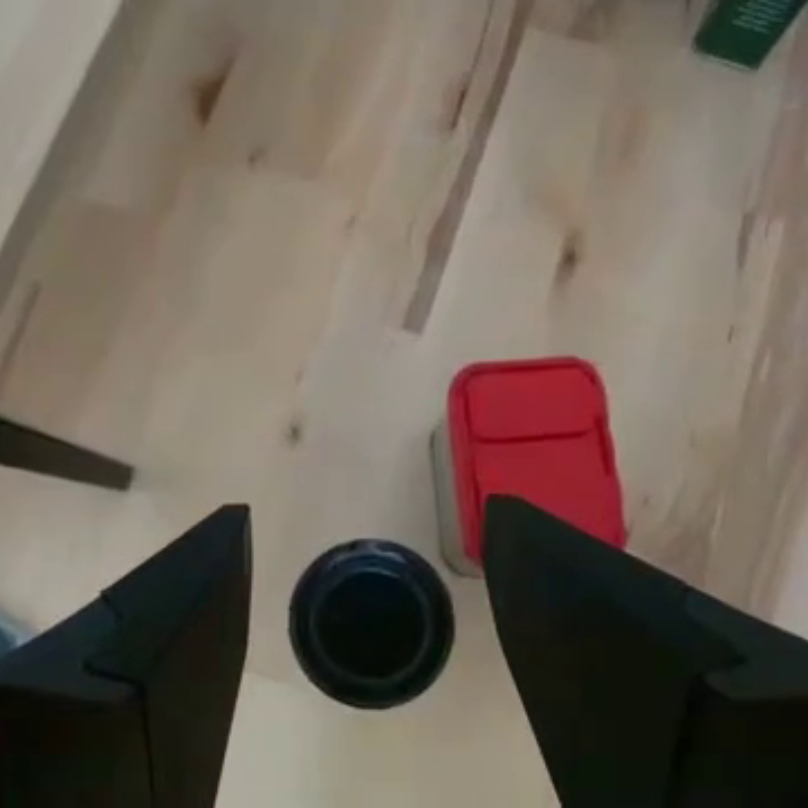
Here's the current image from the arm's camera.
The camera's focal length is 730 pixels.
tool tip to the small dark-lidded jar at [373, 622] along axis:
63 millimeters
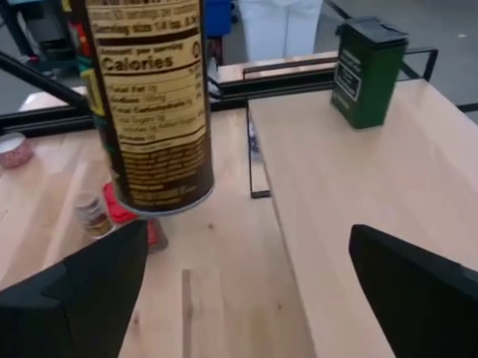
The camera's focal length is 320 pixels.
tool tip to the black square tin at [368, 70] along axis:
180 millimeters
